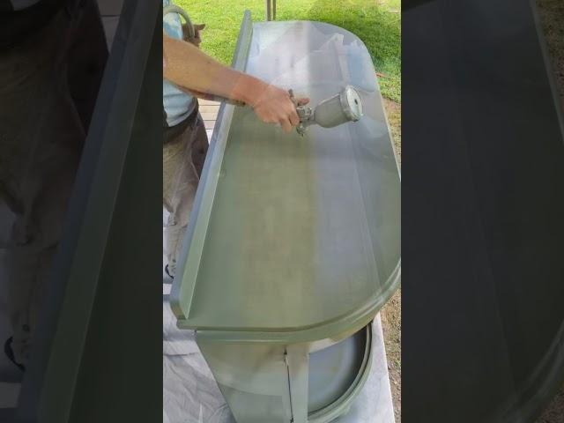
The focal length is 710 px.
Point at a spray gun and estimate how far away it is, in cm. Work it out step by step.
Location: (330, 110)
Opposite edges: (299, 117), (361, 102)
Span in the image = sqrt((361 - 299)^2 + (117 - 102)^2) = 64 px
Physical span: about 16.0 cm
Distance from the camera = focal length * physical span / span in the image = 710 * 16.0 / 64 = 177.5 cm
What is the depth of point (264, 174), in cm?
176.3
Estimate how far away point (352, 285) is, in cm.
153.7
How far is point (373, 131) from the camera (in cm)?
175.8
